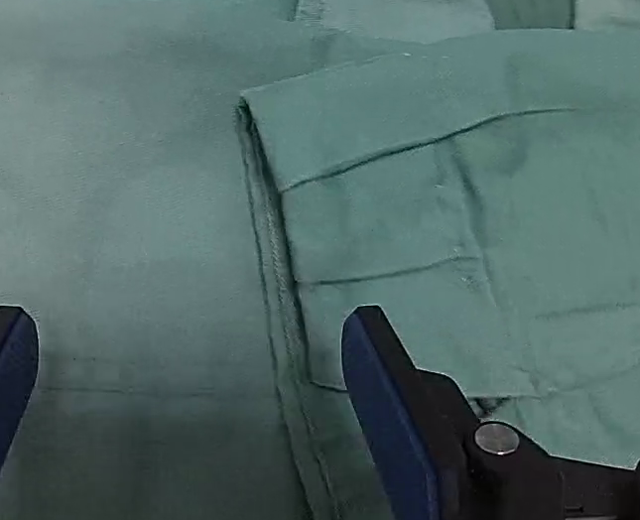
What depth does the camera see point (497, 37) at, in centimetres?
17.5 centimetres
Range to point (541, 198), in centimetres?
17.5 centimetres
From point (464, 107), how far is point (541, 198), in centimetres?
3.6 centimetres
